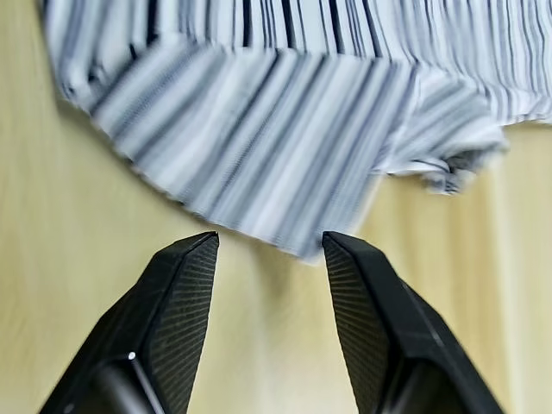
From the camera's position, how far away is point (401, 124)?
0.129 meters

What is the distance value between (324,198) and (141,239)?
0.079 metres

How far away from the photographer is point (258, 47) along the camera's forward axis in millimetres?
117

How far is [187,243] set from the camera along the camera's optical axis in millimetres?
80

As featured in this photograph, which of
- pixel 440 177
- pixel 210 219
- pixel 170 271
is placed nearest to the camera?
pixel 170 271

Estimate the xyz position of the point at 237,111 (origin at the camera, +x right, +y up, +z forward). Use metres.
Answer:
(-0.016, 0.047, 0.111)

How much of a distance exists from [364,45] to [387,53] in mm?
13

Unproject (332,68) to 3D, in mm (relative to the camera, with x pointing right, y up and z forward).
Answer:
(27, 74, 125)

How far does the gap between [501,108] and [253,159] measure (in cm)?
15.5

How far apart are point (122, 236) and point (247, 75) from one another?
0.281ft

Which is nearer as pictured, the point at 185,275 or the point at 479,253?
the point at 185,275

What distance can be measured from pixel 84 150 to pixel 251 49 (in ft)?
0.265

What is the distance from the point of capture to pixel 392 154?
0.419ft

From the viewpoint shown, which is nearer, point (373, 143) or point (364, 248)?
point (364, 248)

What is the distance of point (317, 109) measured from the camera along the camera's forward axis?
121 mm

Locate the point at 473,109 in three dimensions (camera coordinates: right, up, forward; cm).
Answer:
(10.7, 6.1, 14.1)

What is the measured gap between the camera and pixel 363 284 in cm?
6.2

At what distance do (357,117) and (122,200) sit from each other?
0.110 meters

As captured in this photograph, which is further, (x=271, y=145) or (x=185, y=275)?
(x=271, y=145)

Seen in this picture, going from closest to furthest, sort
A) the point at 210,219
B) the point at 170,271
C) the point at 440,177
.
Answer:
the point at 170,271 < the point at 210,219 < the point at 440,177

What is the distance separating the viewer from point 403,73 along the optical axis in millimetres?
132

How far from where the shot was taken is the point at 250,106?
0.113m

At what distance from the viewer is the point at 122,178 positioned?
0.341 ft
